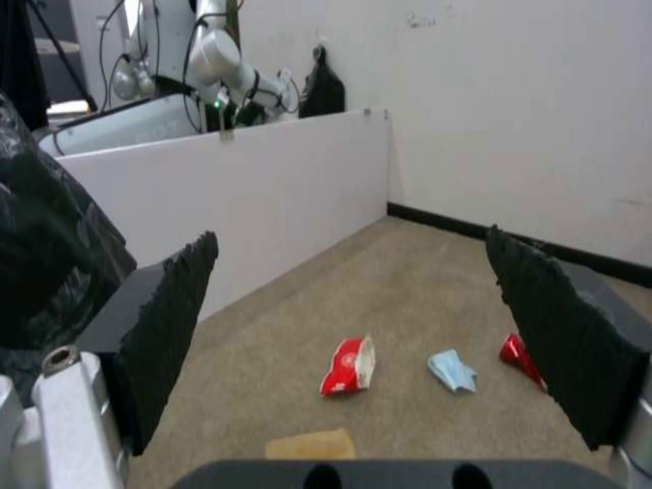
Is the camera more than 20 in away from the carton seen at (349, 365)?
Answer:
Yes.
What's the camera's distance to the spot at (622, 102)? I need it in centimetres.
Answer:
102.3 cm.
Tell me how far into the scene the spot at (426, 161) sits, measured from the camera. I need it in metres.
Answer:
1.493 m.
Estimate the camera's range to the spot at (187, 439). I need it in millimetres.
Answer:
663 mm.
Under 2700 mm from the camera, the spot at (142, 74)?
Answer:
Yes.
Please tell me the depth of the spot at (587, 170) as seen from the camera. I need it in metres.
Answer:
1.113 m.
